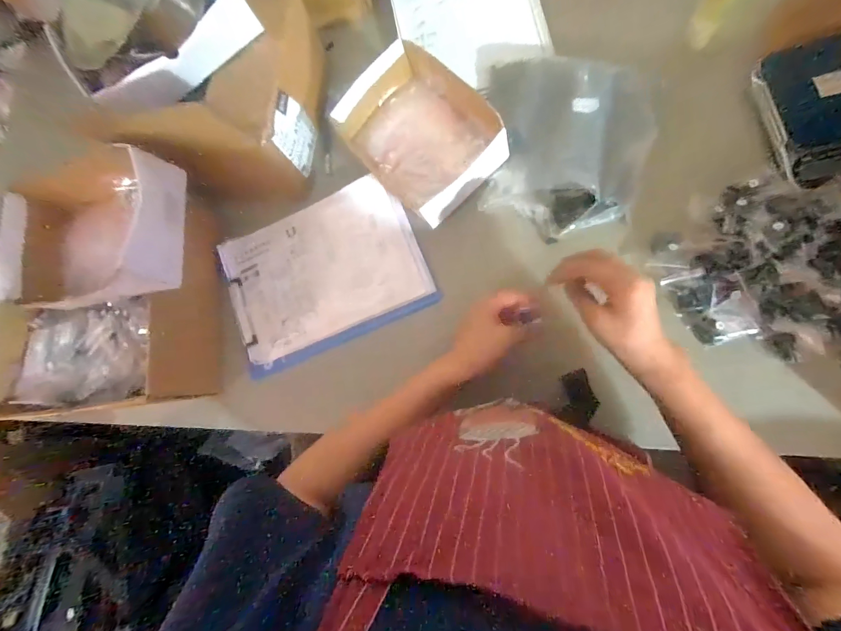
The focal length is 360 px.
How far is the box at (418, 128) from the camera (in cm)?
52.1
